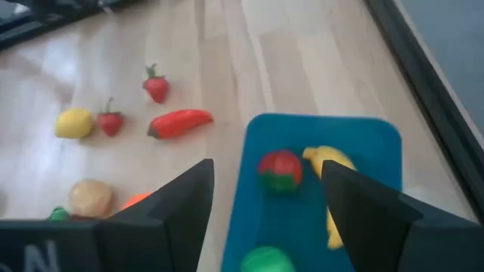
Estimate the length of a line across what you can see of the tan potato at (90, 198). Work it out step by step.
True span ≈ 5.1 cm
Opposite edges: (70, 194), (110, 202)
Apparent span = √((110 - 70)² + (202 - 194)²) = 41 px
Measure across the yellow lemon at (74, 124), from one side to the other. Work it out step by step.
True span ≈ 4.3 cm
Opposite edges: (74, 109), (74, 138)
Apparent span = 138 - 109 = 29 px
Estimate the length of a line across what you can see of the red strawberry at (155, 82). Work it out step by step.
True span ≈ 3.2 cm
Opposite edges: (146, 90), (164, 76)
Apparent span = √((164 - 146)² + (90 - 76)²) = 23 px
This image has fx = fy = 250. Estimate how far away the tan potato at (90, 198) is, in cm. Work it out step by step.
Distance from the camera = focal length × true span / apparent span = 250 × 5.1 / 41 = 31.1 cm
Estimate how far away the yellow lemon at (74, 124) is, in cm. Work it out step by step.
Distance from the camera = focal length × true span / apparent span = 250 × 4.3 / 29 = 37.1 cm
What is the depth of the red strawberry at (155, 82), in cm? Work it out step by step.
Distance from the camera = focal length × true span / apparent span = 250 × 3.2 / 23 = 34.8 cm
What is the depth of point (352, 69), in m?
0.297
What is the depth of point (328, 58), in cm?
31.2
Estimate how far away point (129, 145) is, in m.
0.346
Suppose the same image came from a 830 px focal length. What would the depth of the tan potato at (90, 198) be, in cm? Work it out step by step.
Distance from the camera = focal length × true span / apparent span = 830 × 5.1 / 41 = 103.2 cm
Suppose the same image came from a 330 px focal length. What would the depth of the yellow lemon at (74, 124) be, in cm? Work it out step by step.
Distance from the camera = focal length × true span / apparent span = 330 × 4.3 / 29 = 48.9 cm
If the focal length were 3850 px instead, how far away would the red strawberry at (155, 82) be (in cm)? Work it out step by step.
Distance from the camera = focal length × true span / apparent span = 3850 × 3.2 / 23 = 535.7 cm
